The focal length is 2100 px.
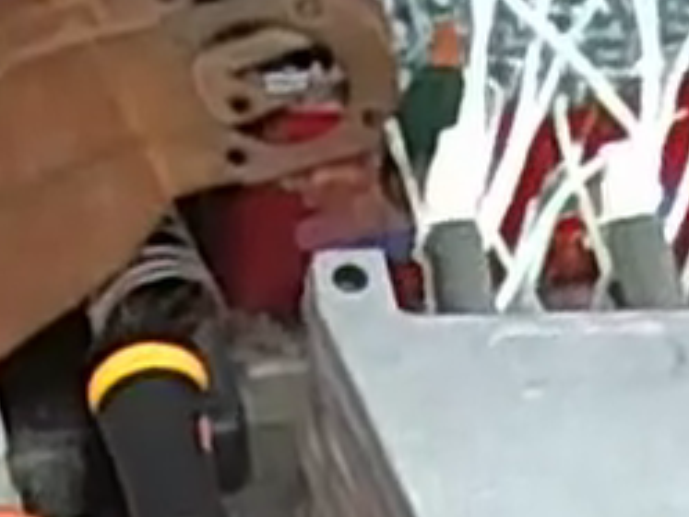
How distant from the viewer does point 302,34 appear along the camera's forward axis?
48.9 cm

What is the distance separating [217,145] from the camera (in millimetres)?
461

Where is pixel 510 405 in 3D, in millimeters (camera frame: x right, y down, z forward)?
(22, 19, 277)

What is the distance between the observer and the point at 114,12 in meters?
0.475

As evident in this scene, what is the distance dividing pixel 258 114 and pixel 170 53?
2.4 centimetres

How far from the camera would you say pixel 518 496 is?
0.269 metres

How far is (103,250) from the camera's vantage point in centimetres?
45.4

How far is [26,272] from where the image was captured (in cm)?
46.0

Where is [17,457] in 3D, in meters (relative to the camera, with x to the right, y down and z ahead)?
(-0.078, 0.047, 0.495)

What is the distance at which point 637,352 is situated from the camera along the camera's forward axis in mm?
286

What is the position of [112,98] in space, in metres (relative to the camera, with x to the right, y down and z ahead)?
(-0.052, -0.036, 0.467)

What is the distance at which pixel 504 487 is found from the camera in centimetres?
27.0

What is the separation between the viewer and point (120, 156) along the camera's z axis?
46.2 centimetres
